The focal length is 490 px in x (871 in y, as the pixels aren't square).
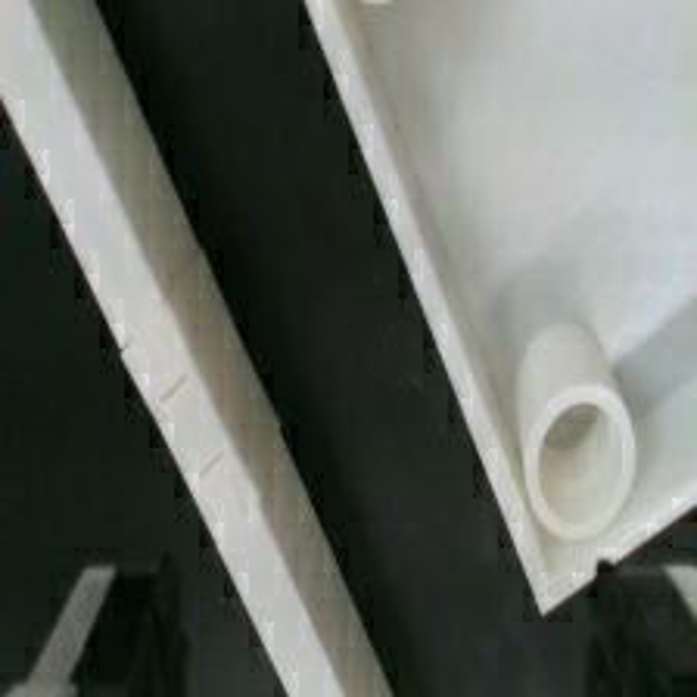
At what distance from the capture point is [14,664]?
0.239 meters

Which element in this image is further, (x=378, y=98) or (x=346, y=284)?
(x=346, y=284)

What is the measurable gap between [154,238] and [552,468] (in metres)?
0.145

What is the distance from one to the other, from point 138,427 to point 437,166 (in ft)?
0.431

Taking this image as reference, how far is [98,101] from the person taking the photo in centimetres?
15.6

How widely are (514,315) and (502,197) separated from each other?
0.081 feet

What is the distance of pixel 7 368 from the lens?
0.199m

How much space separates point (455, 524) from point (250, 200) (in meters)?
0.106

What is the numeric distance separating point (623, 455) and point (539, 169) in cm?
6.0

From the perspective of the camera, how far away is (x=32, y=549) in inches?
8.70

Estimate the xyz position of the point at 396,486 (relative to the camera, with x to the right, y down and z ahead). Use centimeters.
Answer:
(1.7, 3.2, 19.6)

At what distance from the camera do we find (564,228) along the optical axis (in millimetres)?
163

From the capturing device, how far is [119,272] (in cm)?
15.8

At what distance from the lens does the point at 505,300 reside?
0.561ft

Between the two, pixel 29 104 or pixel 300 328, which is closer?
pixel 29 104

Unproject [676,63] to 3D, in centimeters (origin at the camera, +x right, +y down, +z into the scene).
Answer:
(9.7, -4.7, 14.8)

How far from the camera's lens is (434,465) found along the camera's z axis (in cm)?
19.1

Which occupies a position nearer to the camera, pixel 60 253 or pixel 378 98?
pixel 378 98

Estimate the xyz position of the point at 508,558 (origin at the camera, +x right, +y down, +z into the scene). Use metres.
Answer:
(0.062, 0.049, 0.198)

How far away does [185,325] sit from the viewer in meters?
0.164
